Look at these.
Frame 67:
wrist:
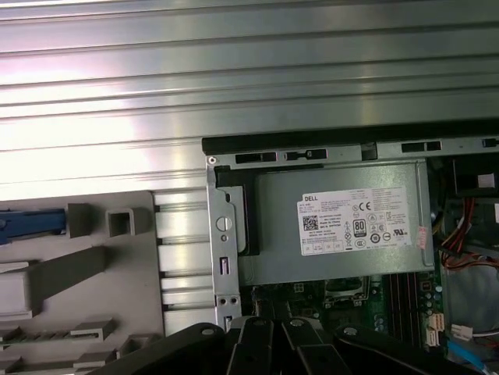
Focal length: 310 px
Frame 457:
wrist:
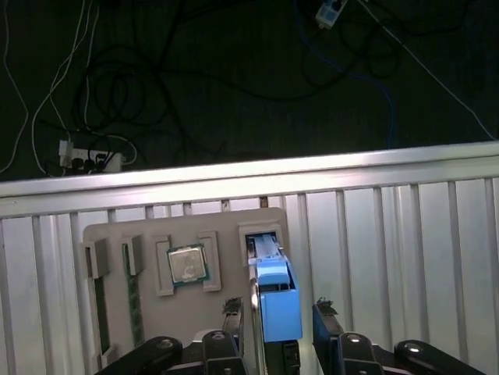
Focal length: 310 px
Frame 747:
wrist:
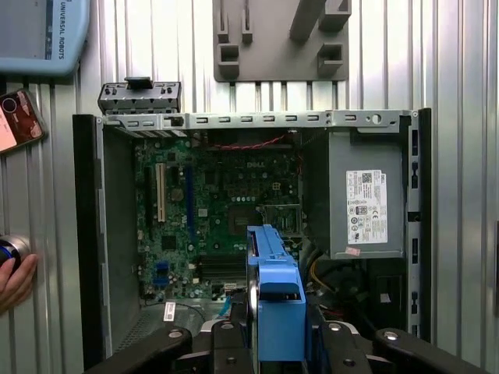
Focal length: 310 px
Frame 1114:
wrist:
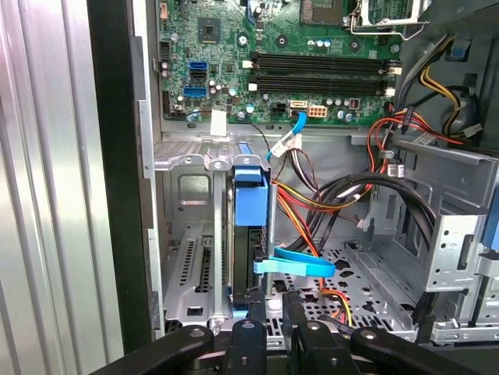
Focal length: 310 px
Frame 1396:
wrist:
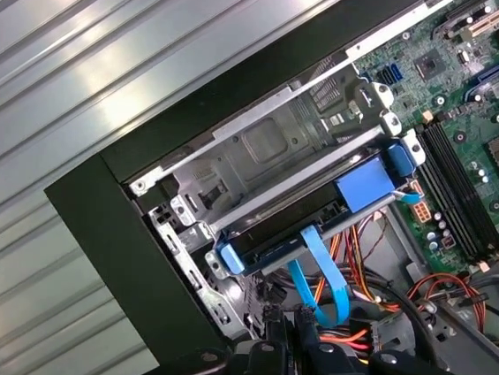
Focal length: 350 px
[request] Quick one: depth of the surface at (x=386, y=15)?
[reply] It's about 16.5cm away.
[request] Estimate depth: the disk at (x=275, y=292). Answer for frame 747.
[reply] 13.8cm from the camera.
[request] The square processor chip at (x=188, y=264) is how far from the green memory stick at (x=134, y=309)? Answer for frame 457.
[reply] Just about 6.7cm.
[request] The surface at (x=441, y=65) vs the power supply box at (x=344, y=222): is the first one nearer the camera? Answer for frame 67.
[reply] no
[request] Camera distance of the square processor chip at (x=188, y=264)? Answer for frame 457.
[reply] About 30.1cm from the camera.
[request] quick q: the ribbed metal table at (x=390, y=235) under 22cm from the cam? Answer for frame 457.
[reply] no
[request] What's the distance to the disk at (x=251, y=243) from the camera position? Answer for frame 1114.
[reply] Its depth is about 22.0cm.
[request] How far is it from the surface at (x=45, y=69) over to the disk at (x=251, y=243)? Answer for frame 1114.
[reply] Just about 15.9cm.
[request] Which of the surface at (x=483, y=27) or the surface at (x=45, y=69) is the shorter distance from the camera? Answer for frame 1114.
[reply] The surface at (x=45, y=69) is closer.
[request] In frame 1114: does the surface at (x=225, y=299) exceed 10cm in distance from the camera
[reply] yes
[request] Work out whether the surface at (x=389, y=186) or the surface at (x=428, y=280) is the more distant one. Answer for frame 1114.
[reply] The surface at (x=389, y=186).
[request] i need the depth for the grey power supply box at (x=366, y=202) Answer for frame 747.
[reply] I'd estimate 32.4cm.
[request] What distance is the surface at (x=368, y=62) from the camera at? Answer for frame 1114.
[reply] 32.2cm from the camera.
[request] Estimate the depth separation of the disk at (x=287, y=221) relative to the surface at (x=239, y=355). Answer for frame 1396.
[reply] Approximately 8.4cm.
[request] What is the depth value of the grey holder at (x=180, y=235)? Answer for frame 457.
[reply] Close to 31.0cm.
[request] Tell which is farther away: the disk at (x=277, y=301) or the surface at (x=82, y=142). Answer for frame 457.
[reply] The farther one is the surface at (x=82, y=142).
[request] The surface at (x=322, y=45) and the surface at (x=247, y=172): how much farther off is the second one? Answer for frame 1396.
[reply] The surface at (x=247, y=172) is 18.3cm farther back.
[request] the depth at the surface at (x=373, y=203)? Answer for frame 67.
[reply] It's roughly 21.4cm from the lens.
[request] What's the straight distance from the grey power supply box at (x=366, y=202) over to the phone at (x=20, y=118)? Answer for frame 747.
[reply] It comes to 50.0cm.
